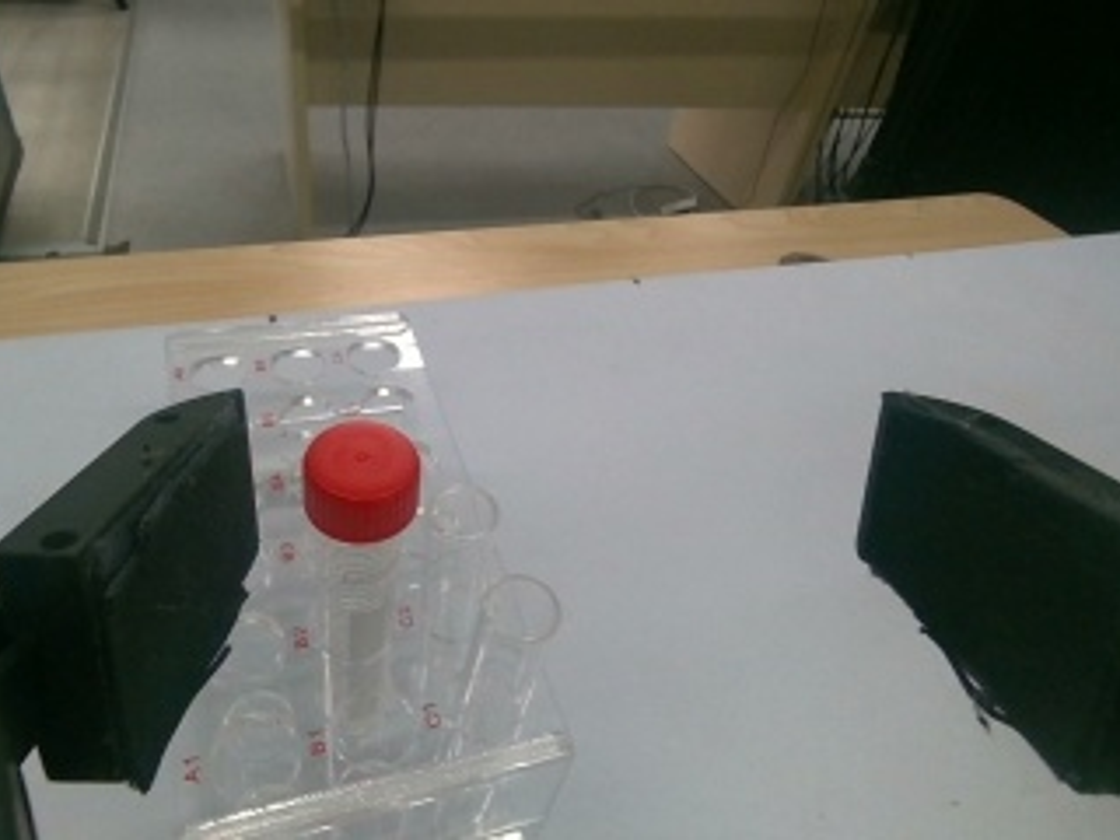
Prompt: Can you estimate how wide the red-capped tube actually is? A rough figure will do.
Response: 2 centimeters.

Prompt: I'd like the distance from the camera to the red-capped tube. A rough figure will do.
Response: 13 centimeters.

